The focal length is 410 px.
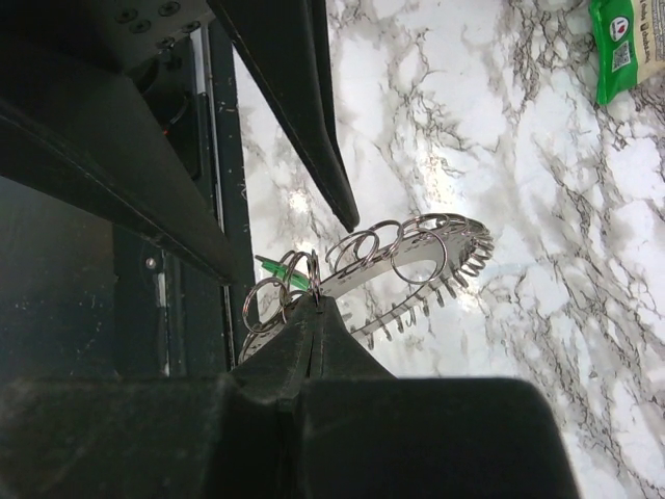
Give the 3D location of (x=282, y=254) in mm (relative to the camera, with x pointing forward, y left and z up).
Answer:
(406, 53, -2)

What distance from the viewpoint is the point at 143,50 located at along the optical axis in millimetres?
125

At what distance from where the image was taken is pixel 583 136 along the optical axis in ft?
1.200

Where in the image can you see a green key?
[278, 268]

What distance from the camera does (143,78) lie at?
414mm

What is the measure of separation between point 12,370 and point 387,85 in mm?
512

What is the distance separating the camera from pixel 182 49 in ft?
1.613

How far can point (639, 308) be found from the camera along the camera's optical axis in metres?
0.324

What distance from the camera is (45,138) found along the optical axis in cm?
8.6

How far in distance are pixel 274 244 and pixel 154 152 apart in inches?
11.38

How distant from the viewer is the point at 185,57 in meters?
0.488

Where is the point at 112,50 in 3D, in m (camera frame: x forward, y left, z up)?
(0.116, 0.064, 0.058)

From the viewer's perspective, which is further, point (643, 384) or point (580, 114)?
point (580, 114)

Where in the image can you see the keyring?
(400, 261)

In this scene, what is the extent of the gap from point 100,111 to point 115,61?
0.027m

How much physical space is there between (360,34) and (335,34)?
0.029 meters

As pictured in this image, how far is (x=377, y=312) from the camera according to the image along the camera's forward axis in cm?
37.1

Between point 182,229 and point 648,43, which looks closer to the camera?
point 182,229

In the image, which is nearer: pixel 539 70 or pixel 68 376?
pixel 539 70
